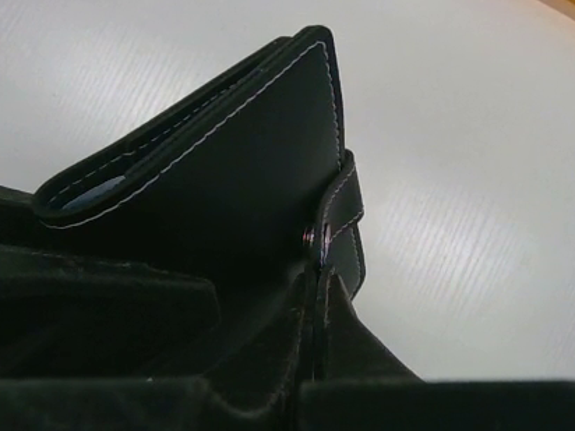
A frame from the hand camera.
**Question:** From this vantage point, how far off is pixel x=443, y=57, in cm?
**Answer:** 39.6 cm from the camera.

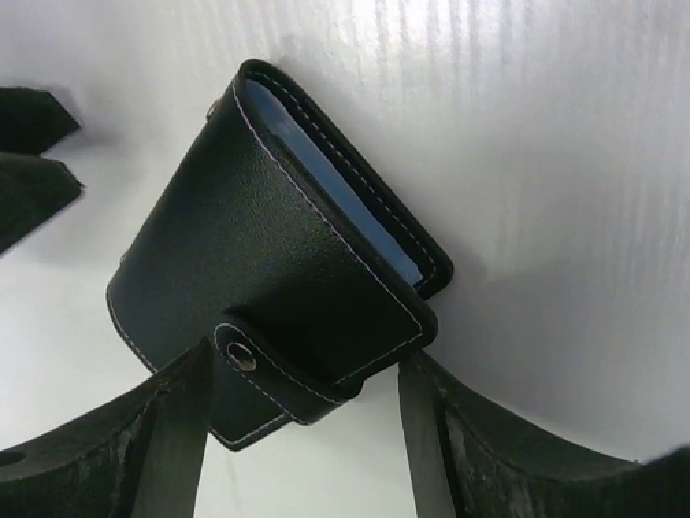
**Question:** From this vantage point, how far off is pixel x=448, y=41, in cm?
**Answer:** 11.4 cm from the camera.

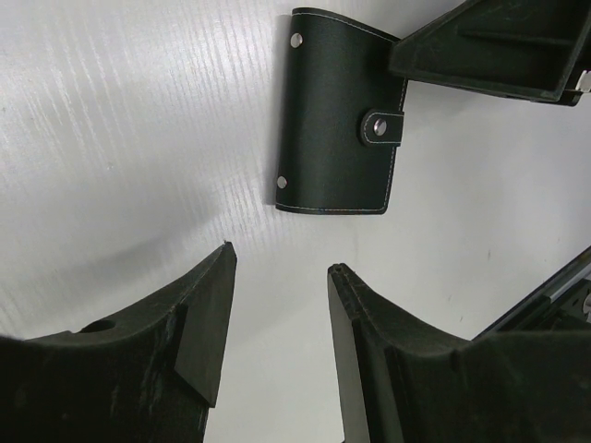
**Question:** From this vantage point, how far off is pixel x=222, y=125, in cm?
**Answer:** 18.5 cm from the camera.

